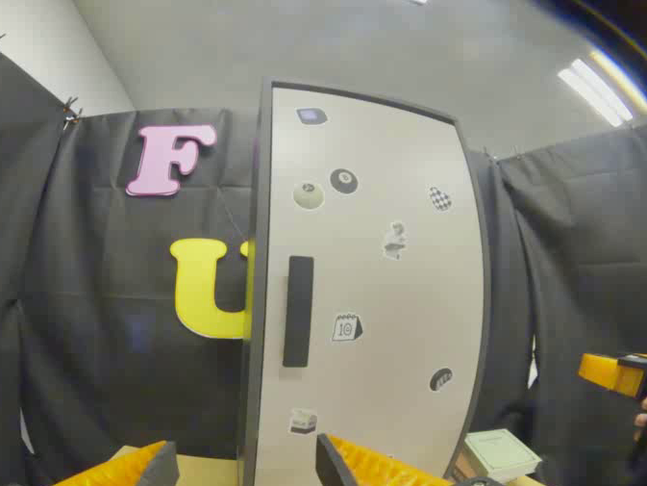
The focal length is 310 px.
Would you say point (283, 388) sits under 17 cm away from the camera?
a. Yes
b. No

b.

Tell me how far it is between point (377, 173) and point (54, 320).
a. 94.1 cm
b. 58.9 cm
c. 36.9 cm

a.

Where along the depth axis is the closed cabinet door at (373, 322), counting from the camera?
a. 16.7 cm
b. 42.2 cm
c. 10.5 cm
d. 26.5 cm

b.

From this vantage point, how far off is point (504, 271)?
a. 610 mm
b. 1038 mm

b.

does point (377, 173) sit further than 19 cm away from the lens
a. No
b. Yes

b.

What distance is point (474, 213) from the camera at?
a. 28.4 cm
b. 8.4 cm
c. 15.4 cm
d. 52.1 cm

d.

